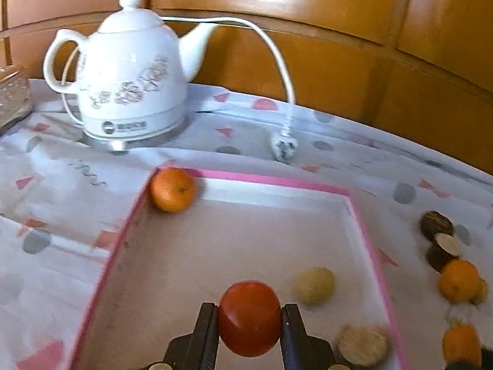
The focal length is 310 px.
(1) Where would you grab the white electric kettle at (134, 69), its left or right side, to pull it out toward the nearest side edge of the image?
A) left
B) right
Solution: A
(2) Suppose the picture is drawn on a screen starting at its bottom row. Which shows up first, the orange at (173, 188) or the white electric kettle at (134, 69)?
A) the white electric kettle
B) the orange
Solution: B
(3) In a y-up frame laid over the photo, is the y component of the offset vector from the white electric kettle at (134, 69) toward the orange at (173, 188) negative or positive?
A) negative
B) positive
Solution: A
